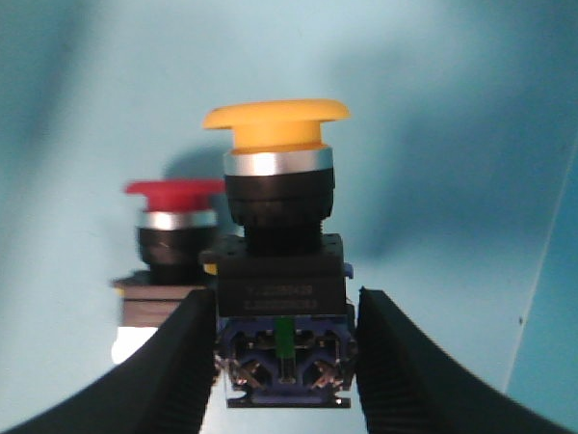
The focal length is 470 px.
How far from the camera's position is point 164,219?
0.173m

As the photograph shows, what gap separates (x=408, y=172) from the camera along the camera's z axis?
21.0cm

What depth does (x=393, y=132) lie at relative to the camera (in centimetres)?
21.0

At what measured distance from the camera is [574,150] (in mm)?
197

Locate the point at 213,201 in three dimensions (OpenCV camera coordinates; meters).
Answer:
(-0.031, -0.007, 0.195)

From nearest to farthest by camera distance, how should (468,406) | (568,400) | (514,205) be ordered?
1. (468,406)
2. (568,400)
3. (514,205)

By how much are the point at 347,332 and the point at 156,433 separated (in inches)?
2.17

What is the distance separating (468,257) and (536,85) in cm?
7.9

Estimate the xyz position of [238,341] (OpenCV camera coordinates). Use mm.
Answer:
(-12, 30, 114)

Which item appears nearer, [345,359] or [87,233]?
[345,359]

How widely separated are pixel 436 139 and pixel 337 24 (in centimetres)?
6.7

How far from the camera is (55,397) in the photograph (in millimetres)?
205

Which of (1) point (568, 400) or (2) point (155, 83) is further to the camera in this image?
(2) point (155, 83)

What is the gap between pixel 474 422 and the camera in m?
0.064

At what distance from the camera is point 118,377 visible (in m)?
0.075

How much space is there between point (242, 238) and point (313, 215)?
0.075 feet

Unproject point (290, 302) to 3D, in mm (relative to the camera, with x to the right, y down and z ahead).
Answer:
(0, 20, 111)

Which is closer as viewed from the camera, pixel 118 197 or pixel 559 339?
pixel 559 339

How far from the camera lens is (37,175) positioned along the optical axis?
20.9 cm

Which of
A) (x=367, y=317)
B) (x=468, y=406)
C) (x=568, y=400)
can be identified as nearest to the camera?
(x=468, y=406)

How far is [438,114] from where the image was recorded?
20.9cm

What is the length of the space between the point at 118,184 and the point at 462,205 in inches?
6.00

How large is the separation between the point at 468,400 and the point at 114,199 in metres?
0.179
